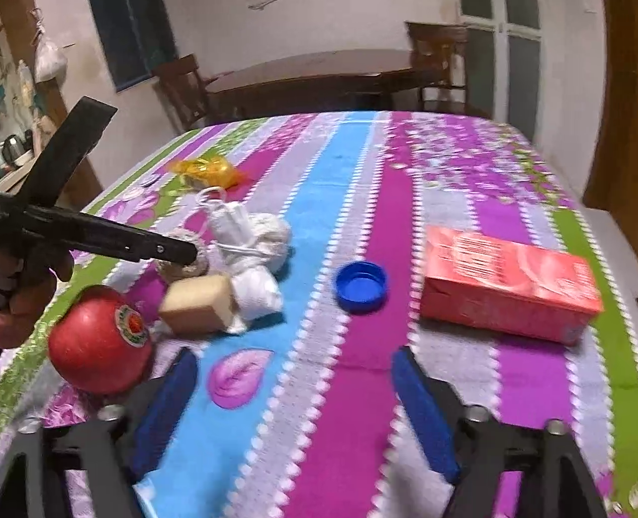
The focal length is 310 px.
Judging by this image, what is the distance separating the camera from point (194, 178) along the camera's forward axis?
373 millimetres

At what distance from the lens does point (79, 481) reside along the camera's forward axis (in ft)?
0.381

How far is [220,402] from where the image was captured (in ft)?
0.548

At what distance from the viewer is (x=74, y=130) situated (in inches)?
5.34

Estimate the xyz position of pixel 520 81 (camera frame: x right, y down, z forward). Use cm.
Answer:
(147.3, -127.1, 159.6)

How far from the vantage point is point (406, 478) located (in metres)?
0.122

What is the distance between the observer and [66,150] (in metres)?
0.135

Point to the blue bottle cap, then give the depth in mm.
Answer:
(360, 287), 225 mm

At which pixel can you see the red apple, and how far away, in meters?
(100, 339), 0.146 meters

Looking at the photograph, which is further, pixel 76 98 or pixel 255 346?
pixel 76 98

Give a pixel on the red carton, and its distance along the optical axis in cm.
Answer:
(510, 285), 15.9 cm

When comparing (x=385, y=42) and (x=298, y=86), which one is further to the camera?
(x=385, y=42)

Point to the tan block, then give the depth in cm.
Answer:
[198, 303], 19.1 cm

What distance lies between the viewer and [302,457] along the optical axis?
0.454ft

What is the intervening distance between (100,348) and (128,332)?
2.3cm

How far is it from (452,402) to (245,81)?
1.314 metres

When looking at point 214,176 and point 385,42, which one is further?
point 385,42

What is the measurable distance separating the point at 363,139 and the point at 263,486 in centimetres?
45.3

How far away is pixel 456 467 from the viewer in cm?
5.7

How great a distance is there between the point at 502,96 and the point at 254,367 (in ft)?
7.956

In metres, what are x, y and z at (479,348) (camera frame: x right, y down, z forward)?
(0.103, 0.056, 0.172)
